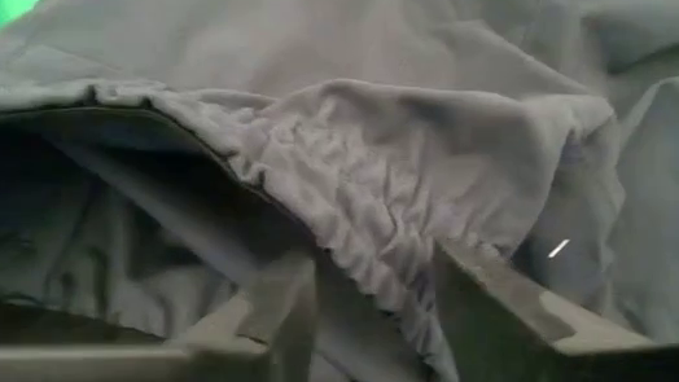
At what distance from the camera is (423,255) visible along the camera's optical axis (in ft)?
0.354

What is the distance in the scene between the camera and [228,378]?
4.1 cm

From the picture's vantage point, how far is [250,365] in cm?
4.9

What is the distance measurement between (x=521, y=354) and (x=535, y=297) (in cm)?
1.2

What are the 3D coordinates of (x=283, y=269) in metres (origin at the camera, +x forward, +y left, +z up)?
(0.084, 0.011, -0.016)

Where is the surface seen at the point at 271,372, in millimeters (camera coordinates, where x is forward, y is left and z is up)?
(57, 9, -25)

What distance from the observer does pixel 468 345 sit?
0.083 m

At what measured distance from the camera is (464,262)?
0.088 m

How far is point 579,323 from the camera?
2.51 inches

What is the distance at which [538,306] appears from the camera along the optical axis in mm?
69

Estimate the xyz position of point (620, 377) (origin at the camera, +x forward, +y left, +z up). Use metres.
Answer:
(0.046, -0.031, -0.021)

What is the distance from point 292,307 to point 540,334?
0.038m

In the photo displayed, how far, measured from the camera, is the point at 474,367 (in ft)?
0.264

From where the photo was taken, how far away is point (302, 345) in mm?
82

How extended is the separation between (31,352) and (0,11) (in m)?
0.236

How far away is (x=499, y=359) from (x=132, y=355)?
60 millimetres
